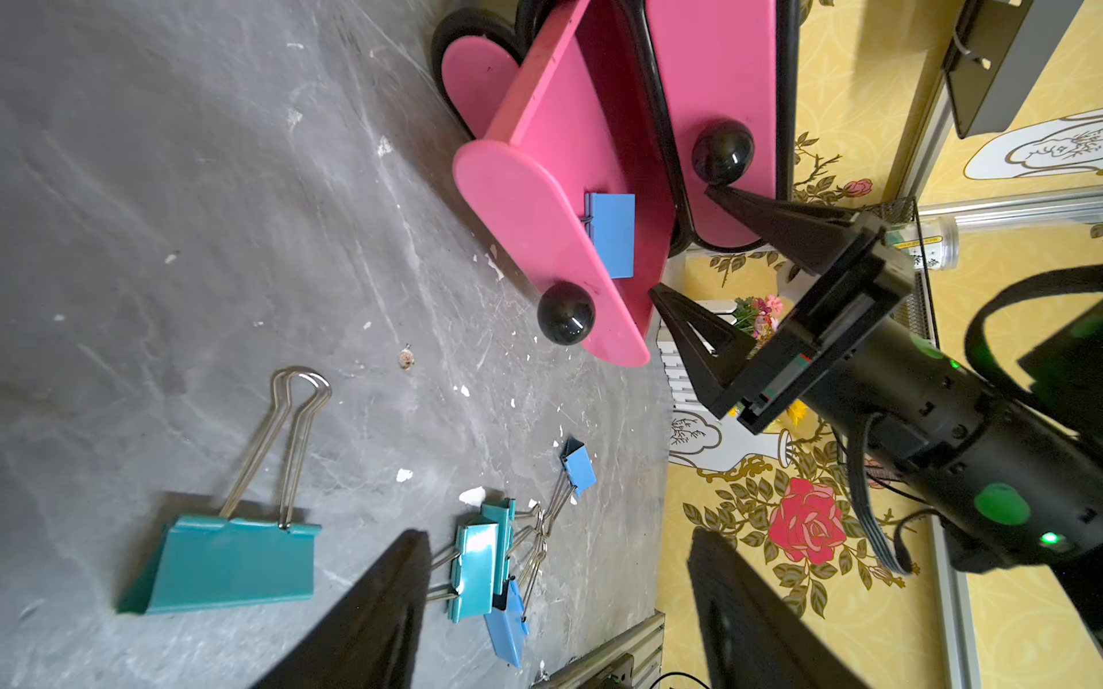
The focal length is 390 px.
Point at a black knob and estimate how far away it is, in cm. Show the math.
Pixel: (725, 142)
Opposite edges: (699, 136), (747, 168)
Span in the image = sqrt((747 - 699)**2 + (168 - 136)**2) = 58 px
True span ~ 2.9 cm
Distance from the camera = focal length * true span / span in the image = 390 * 2.9 / 58 = 19.5 cm
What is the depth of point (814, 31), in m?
0.520
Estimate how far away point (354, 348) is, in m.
0.185
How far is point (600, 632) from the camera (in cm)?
44.7
